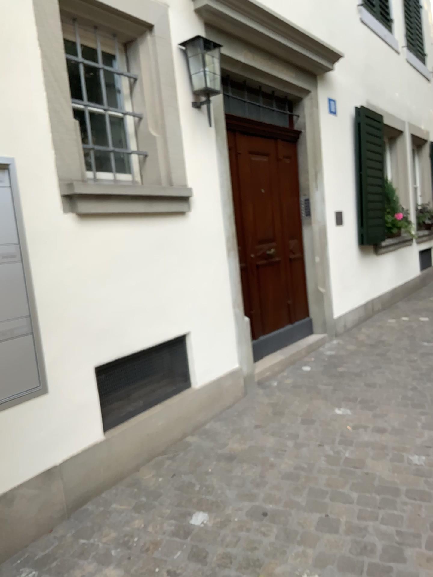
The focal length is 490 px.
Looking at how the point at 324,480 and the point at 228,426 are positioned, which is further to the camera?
the point at 228,426

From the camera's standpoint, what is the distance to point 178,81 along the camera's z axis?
307 cm

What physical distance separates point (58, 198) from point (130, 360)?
3.20 ft

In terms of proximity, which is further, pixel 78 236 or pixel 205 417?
pixel 205 417

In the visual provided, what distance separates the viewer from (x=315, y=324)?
4.81m

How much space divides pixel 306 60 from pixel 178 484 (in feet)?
12.2

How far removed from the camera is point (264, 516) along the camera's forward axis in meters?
2.08

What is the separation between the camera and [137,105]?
2.97 m

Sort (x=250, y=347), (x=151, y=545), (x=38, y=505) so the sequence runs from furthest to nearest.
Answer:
(x=250, y=347) → (x=38, y=505) → (x=151, y=545)

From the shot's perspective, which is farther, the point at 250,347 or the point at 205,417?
the point at 250,347

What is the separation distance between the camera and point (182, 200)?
304 centimetres

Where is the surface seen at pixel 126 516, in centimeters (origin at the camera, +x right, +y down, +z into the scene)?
(-40, 105, 217)

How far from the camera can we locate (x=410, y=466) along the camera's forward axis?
7.90ft

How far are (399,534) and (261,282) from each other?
2.55 metres

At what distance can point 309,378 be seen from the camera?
3760mm

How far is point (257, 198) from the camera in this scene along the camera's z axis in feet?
13.9

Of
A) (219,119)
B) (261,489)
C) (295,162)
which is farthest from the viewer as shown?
(295,162)

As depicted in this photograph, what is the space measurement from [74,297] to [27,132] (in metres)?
0.78

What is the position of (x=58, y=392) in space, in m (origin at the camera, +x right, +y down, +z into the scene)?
(-0.73, 0.51, 2.25)

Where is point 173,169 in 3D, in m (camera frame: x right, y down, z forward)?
(-0.26, -0.71, 3.03)

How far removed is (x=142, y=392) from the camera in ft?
9.33

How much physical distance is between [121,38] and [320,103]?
91.4 inches

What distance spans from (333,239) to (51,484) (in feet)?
11.8
